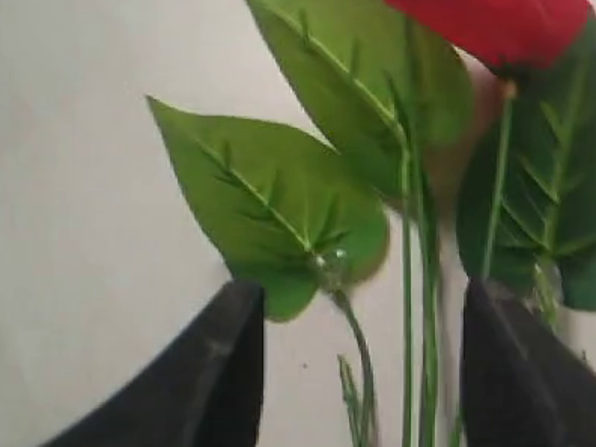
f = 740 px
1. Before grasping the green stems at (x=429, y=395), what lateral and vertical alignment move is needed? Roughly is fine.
right: 0.03m / down: 0.12m
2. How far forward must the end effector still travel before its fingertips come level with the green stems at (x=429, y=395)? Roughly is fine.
0.13m
